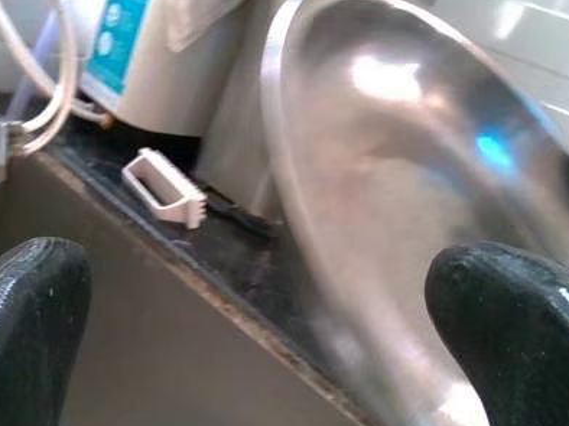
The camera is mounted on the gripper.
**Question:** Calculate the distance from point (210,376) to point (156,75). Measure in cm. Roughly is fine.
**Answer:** 24 centimeters

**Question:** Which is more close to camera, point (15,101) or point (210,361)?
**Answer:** Point (210,361)

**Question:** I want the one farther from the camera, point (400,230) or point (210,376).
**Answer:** Point (210,376)

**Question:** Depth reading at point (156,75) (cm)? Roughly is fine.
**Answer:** 44 centimeters

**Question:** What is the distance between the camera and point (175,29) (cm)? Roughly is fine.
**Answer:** 41 centimeters

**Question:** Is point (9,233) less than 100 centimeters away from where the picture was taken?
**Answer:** Yes

